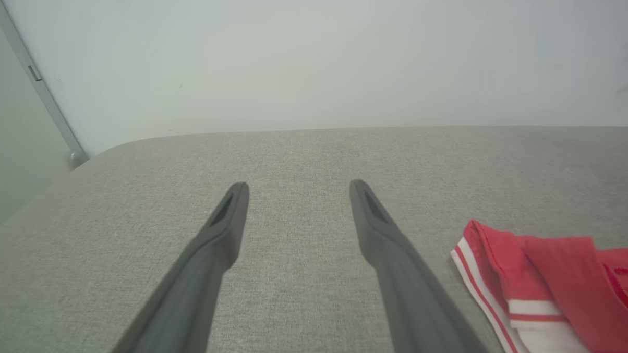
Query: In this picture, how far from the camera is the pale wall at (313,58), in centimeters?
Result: 55.3 centimeters
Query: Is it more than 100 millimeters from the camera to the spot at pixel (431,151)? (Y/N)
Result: Y
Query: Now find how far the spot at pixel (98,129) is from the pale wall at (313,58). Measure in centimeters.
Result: 61.2 centimeters
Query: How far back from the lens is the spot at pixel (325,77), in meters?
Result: 0.574 meters
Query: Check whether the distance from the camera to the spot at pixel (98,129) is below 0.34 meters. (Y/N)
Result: N
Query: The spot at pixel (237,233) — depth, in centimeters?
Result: 8.6 centimeters
